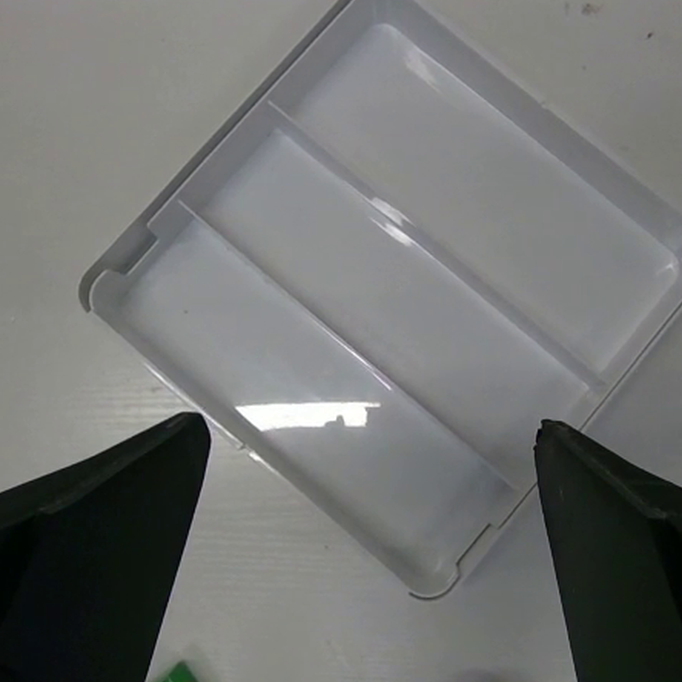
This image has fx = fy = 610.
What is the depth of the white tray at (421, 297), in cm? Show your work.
Physical span ≈ 27.2 cm
Edges: (252, 453), (544, 108)
Span in the image = √((544 − 252)² + (453 − 108)²) = 452 px
Distance = focal length × physical span / span in the image = 610 × 27.2 / 452 = 36.7 cm
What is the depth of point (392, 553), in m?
0.365
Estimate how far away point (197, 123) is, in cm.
39.0
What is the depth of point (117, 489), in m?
0.104
